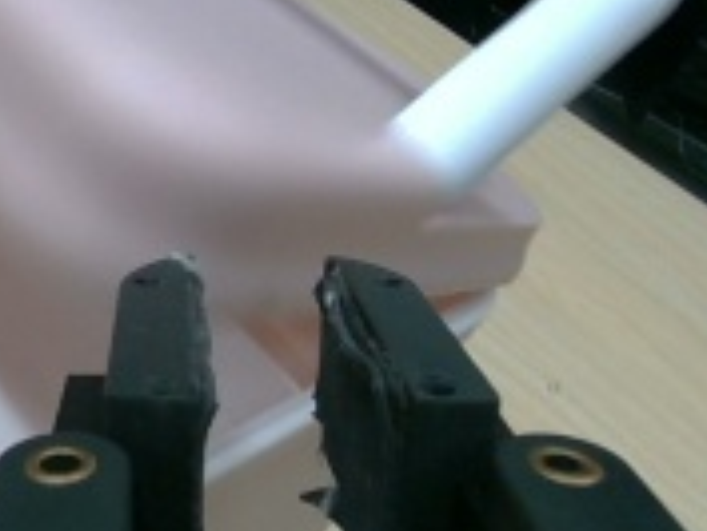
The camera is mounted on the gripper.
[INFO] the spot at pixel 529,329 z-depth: 17 inches
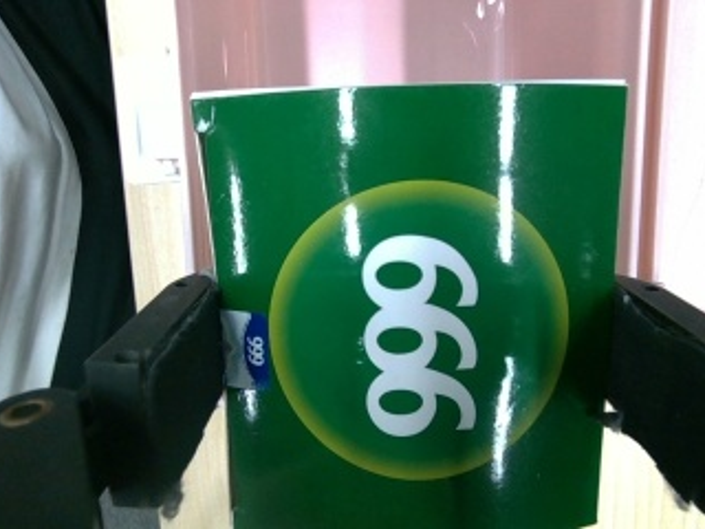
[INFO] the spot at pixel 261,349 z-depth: 3 inches
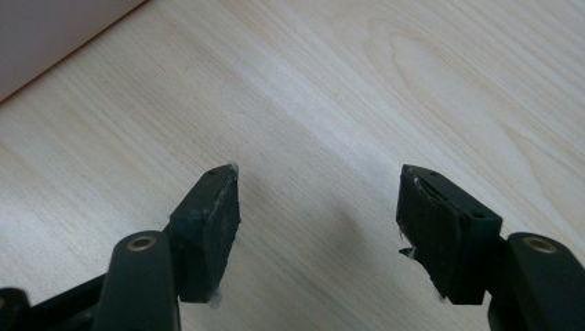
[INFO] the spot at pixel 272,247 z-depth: 4 inches
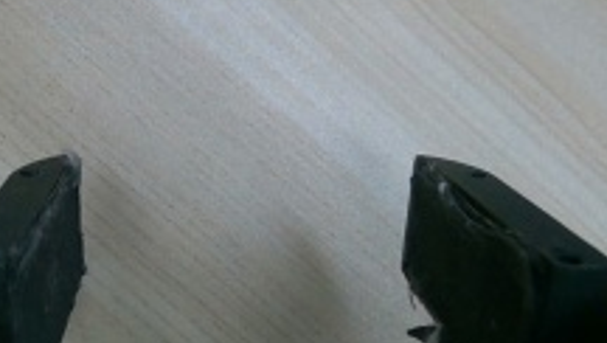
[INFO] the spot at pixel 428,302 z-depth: 4 inches
